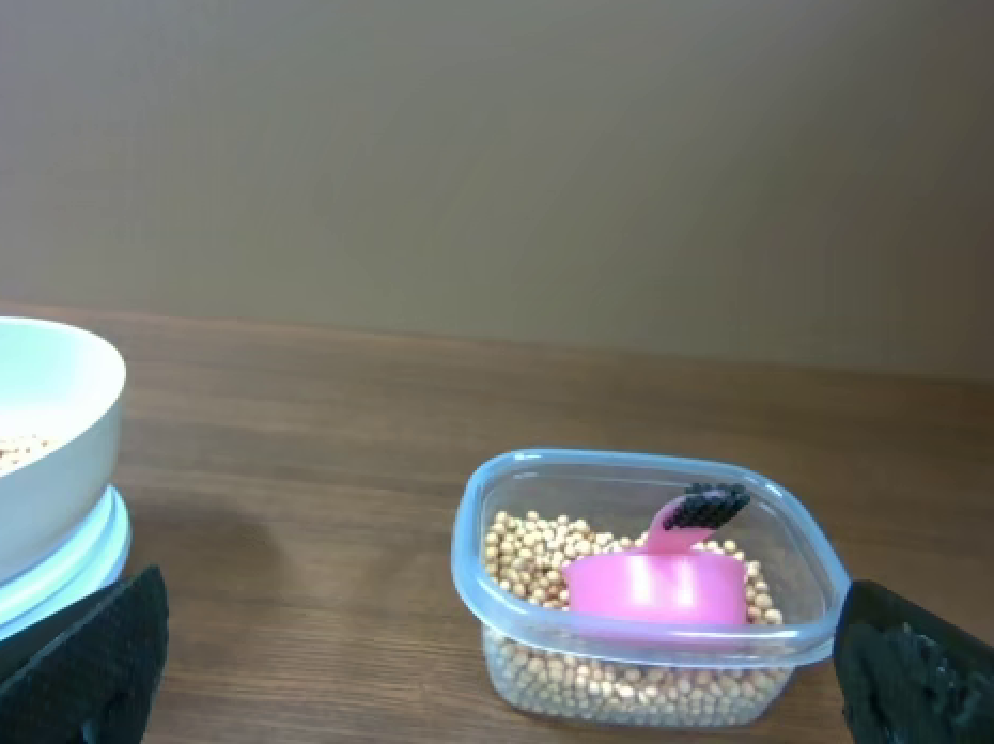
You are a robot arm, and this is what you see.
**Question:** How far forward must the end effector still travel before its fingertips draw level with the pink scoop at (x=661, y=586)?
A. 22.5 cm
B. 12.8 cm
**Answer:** B. 12.8 cm

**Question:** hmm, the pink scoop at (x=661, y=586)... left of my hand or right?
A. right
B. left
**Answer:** A. right

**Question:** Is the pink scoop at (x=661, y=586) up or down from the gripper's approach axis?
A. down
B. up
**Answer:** A. down

